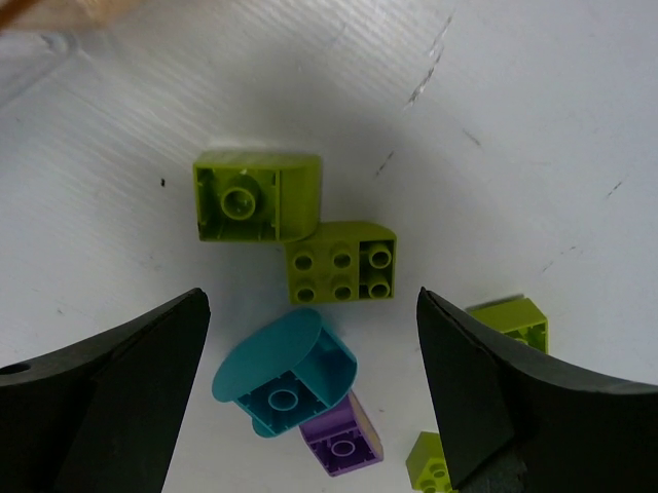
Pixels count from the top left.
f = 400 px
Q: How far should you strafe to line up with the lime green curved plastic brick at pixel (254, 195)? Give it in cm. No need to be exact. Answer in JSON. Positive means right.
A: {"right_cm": -2}
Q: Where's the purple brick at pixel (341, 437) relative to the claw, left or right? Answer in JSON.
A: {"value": "right"}
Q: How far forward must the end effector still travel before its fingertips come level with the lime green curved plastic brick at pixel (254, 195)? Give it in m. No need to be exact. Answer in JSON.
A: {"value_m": 0.03}
